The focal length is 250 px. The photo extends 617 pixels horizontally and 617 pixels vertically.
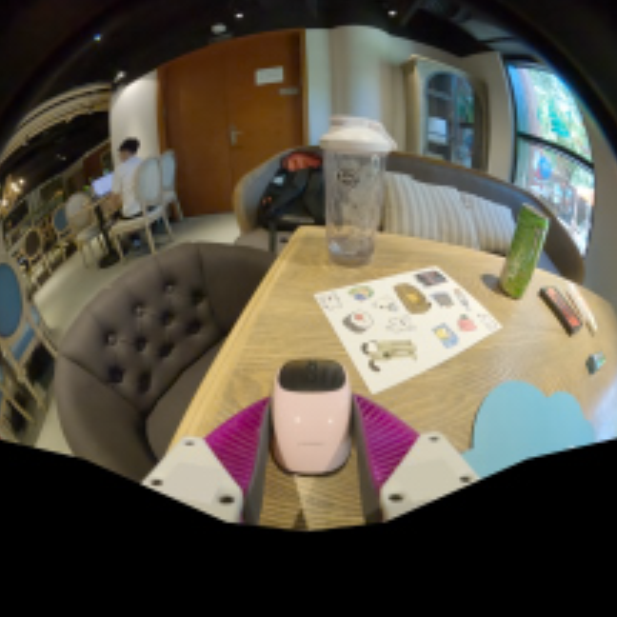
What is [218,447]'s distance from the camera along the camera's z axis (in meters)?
0.094

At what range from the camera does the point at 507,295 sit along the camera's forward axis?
30.7 cm

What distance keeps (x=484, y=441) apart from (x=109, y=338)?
0.624 m

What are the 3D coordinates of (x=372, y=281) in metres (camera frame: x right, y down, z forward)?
(0.090, -0.038, 0.340)

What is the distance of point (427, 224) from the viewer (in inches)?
36.52

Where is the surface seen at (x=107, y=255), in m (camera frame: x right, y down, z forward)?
(-2.334, -0.604, 2.126)

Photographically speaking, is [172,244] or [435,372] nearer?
[435,372]

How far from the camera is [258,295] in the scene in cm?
32.9

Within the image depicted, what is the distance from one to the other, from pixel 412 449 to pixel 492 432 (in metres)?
0.152

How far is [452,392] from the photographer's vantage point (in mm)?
200

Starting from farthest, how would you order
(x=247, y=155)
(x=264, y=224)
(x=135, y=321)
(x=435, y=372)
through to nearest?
(x=247, y=155) > (x=264, y=224) > (x=135, y=321) > (x=435, y=372)

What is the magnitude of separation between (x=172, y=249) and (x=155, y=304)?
0.471 ft

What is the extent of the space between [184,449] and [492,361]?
295 millimetres

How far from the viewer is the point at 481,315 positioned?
0.909ft

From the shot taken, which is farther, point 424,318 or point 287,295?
point 287,295

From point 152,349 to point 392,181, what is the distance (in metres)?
1.171

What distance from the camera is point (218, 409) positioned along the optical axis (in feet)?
0.661

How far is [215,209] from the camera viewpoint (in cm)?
294.4

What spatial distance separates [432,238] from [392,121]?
79.01 inches

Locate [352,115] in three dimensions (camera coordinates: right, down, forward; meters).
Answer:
(0.461, -1.975, 1.959)

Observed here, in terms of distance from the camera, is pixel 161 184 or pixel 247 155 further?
pixel 247 155

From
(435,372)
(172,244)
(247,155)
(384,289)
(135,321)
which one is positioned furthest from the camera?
(247,155)

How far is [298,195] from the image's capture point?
1055 mm
